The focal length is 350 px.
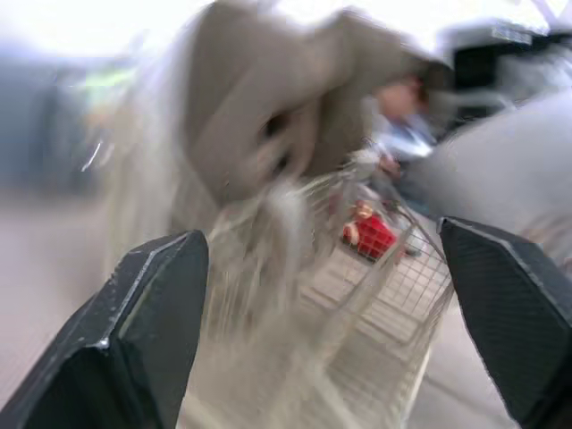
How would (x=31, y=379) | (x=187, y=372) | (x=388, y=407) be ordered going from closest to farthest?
(x=31, y=379) → (x=187, y=372) → (x=388, y=407)

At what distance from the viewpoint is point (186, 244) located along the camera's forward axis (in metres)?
0.082

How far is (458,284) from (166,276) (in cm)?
7.2

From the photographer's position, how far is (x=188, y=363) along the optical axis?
0.079 metres

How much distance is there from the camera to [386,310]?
1.441 ft

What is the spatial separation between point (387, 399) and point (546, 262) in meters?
0.303

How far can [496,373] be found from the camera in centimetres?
7.4

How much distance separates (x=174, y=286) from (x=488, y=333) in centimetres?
6.8

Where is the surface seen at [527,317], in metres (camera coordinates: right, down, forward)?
(0.043, 0.019, 0.063)

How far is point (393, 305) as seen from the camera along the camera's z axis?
451 millimetres

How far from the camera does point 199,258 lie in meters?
0.091

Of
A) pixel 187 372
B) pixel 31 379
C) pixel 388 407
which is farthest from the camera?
pixel 388 407

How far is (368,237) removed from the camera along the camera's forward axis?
1.788ft

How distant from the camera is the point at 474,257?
82 mm

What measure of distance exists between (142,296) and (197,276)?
0.097ft

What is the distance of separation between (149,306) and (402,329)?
40.6cm

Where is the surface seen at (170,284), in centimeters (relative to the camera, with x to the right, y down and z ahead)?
(-2.4, 1.4, 7.0)

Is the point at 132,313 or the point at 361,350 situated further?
the point at 361,350

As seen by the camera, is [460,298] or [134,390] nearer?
[134,390]

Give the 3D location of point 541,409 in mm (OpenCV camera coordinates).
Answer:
(44, 34, 62)

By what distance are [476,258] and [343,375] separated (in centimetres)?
29.1

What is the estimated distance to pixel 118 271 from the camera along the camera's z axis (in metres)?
0.066

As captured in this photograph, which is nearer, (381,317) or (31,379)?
(31,379)
